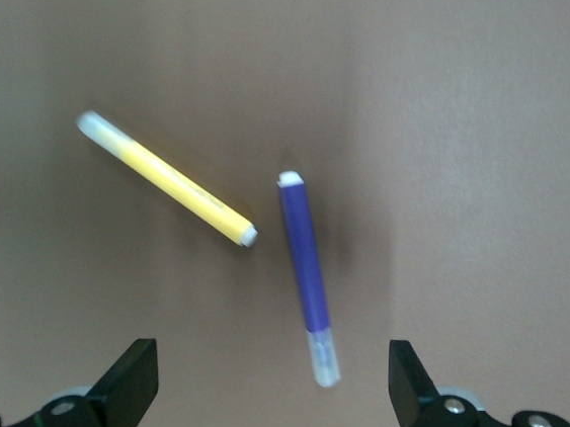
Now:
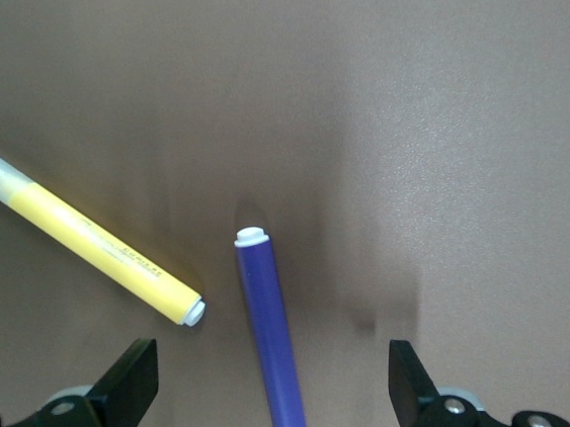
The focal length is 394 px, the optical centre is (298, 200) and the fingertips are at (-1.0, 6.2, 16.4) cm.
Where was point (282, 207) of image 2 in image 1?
[312, 156]
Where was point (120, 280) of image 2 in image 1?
[197, 212]
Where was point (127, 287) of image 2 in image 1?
[201, 217]
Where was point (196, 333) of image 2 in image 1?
[250, 253]
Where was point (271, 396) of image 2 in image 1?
[305, 301]
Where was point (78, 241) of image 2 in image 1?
[168, 184]
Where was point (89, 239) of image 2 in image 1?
[175, 183]
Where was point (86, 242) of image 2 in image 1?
[173, 185]
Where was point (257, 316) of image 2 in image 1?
[294, 239]
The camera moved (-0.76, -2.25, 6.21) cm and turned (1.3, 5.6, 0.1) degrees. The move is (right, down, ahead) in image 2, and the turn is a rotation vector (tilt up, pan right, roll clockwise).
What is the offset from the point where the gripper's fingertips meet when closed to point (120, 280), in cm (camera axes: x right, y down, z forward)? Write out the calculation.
Match in image 1: (197, 212)
Lens distortion: small
Without the rotation = (197, 212) rotated by (-1.3, -5.6, -0.1) degrees = (155, 222)
Parallax in y = 222 - 280 = -58 px
Pixels from centre = 222 - 200 = 22 px
Depth = (focal length · move down - pixels from centre · move ahead) / parallax = (394 · (-2.25) - 22 · 6.21) / (-58) = (-886.5 - 136.62) / (-58) = -1023.12 / (-58) = 17.6 cm
Right of the camera = (x - centre x) · depth / focal length = (120 - 298) · 17.6 / 394 = -8.0 cm
Down from the camera = (y - centre y) · depth / focal length = (280 - 200) · 17.6 / 394 = 3.6 cm
From the fingertips = (right, down, depth) - fingertips = (-8.0, 3.6, 17.6) - (-1.0, 6.2, 16.4) = (-7.0, -2.6, 1.2) cm
Between the fingers? no
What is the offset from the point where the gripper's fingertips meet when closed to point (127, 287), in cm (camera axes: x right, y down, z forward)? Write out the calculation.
Match in image 1: (201, 217)
Lens distortion: small
Without the rotation = (201, 217) rotated by (-1.3, -5.6, -0.1) degrees = (159, 227)
Parallax in y = 227 - 287 = -60 px
Pixels from centre = 227 - 200 = 27 px
Depth = (focal length · move down - pixels from centre · move ahead) / parallax = (394 · (-2.25) - 27 · 6.21) / (-60) = (-886.5 - 167.67) / (-60) = -1054.17 / (-60) = 17.6 cm
Right of the camera = (x - centre x) · depth / focal length = (127 - 298) · 17.6 / 394 = -7.6 cm
Down from the camera = (y - centre y) · depth / focal length = (287 - 200) · 17.6 / 394 = 3.9 cm
From the fingertips = (right, down, depth) - fingertips = (-7.6, 3.9, 17.6) - (-1.0, 6.2, 16.4) = (-6.6, -2.3, 1.2) cm
Between the fingers? no
